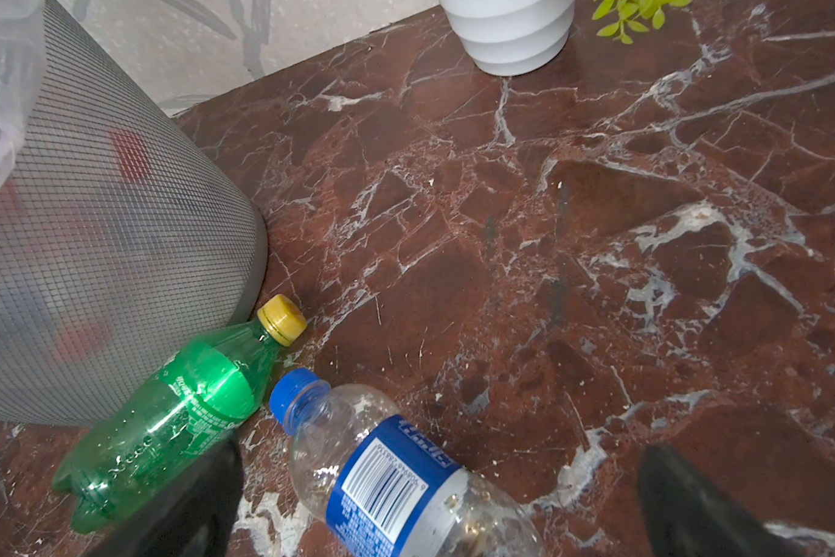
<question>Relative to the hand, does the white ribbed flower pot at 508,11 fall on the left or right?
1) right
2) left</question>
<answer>1) right</answer>
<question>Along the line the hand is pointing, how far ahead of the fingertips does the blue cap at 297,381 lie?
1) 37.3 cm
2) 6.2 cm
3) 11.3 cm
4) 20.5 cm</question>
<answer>3) 11.3 cm</answer>
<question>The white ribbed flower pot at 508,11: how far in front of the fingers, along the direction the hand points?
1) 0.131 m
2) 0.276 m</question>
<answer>2) 0.276 m</answer>
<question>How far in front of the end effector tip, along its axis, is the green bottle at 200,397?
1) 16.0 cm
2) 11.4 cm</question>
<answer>2) 11.4 cm</answer>
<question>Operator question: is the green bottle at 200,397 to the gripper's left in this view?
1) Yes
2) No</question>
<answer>1) Yes</answer>
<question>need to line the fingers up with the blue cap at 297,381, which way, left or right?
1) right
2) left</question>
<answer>2) left</answer>
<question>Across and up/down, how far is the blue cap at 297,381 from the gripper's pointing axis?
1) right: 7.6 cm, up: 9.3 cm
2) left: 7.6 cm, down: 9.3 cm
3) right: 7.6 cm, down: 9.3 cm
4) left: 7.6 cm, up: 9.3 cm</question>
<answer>2) left: 7.6 cm, down: 9.3 cm</answer>
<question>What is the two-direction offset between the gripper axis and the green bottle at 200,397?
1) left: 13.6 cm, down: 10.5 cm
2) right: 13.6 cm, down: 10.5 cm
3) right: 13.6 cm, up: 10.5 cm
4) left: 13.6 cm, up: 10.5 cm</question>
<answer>1) left: 13.6 cm, down: 10.5 cm</answer>
